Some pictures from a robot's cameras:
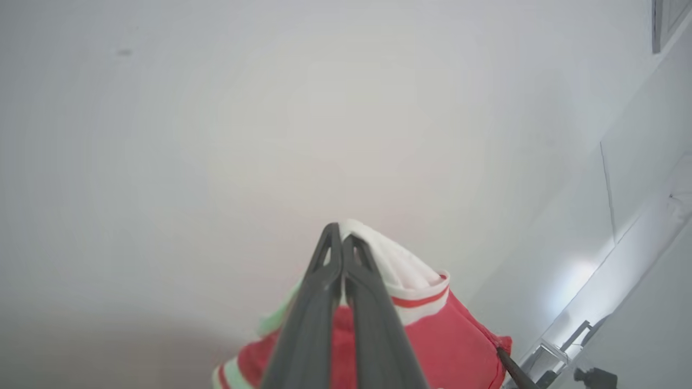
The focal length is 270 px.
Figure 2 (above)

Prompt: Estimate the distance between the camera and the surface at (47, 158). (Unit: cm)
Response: It's 22.1 cm away.

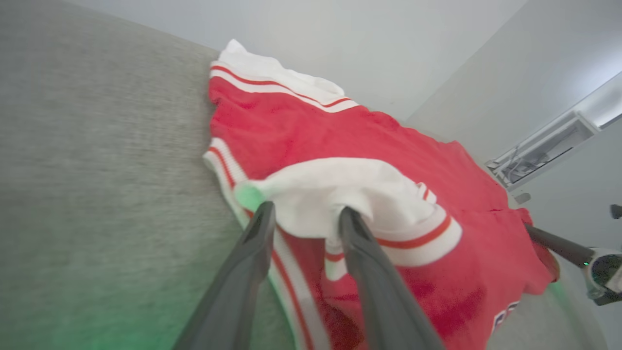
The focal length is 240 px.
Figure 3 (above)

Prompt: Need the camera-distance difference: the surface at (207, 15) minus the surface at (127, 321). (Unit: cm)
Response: Looks like 24.7 cm.

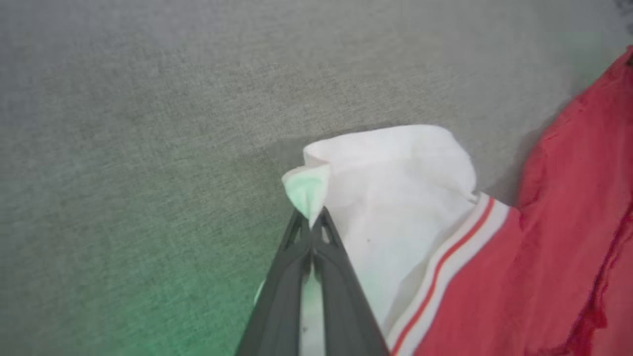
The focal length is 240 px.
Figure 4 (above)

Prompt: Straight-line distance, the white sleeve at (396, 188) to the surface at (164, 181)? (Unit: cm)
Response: About 11.3 cm, straight-line.

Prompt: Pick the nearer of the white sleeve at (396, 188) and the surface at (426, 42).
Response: The white sleeve at (396, 188) is nearer the lens.

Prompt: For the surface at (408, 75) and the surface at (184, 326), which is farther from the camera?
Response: The surface at (408, 75) is farther.

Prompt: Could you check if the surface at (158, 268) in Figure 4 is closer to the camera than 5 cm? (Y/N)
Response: N

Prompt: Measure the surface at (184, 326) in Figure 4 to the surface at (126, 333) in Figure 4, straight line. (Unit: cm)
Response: Around 2.2 cm.

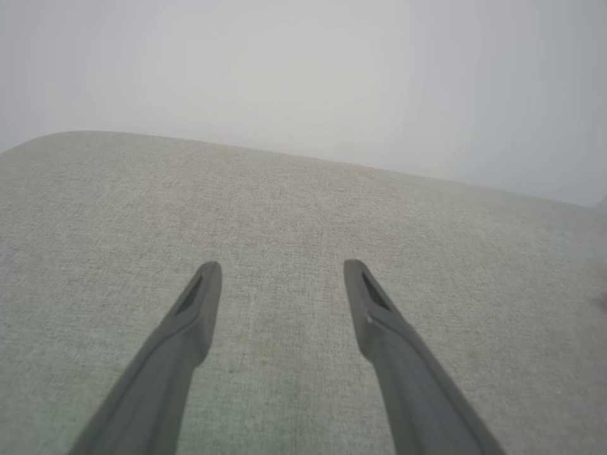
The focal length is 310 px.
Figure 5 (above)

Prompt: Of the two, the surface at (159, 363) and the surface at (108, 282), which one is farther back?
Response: Looks like the surface at (108, 282).

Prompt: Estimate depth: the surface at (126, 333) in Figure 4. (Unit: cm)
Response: 9.5 cm, roughly.

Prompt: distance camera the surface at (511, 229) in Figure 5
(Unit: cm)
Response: The surface at (511, 229) in Figure 5 sits about 28.2 cm away.

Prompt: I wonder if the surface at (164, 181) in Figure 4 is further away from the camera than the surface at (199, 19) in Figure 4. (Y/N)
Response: N

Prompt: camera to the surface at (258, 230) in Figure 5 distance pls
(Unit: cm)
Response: Looks like 23.7 cm.

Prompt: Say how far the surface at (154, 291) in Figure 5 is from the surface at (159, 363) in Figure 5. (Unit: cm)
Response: My estimate is 13.5 cm.

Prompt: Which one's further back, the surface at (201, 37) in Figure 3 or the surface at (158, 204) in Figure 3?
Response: The farther one is the surface at (201, 37) in Figure 3.

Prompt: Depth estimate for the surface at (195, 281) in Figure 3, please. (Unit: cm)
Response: It's 8.5 cm away.

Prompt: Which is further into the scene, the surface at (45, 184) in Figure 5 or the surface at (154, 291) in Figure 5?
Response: the surface at (45, 184) in Figure 5

